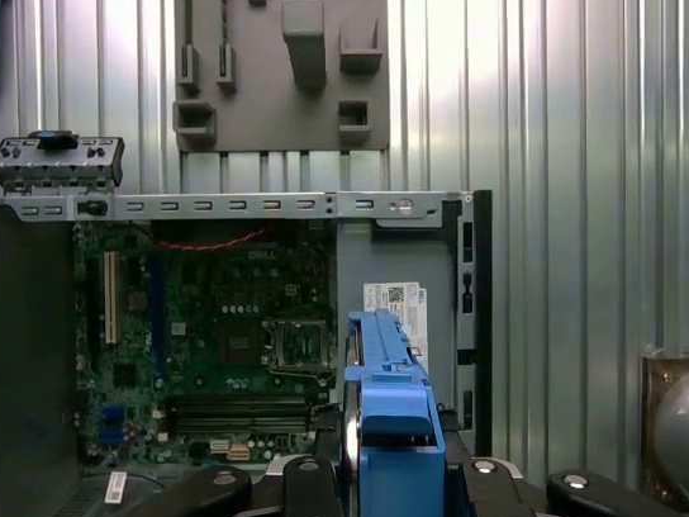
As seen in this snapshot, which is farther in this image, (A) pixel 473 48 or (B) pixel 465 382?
(A) pixel 473 48

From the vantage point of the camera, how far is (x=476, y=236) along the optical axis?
329 millimetres

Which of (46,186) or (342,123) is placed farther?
(342,123)

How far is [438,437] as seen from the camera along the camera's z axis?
122mm

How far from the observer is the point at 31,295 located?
39.2cm

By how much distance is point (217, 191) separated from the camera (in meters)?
0.49

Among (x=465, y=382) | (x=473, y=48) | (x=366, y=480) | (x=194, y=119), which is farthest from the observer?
(x=473, y=48)

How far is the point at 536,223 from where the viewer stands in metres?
0.50

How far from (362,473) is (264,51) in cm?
44.8

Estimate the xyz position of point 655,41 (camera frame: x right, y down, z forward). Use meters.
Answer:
(0.313, -0.218, 0.492)

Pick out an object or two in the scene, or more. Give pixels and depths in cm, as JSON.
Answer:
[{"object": "blue rail", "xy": [390, 425], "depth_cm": 12.0}]

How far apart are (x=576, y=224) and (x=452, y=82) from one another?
188 millimetres

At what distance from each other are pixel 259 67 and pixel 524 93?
10.37 inches

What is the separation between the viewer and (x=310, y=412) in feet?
1.56

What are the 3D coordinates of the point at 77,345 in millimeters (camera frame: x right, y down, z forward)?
(-254, 82, 476)

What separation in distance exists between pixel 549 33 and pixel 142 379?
52.2 cm

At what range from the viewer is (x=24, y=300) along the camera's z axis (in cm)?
38.0

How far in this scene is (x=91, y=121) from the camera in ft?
1.60
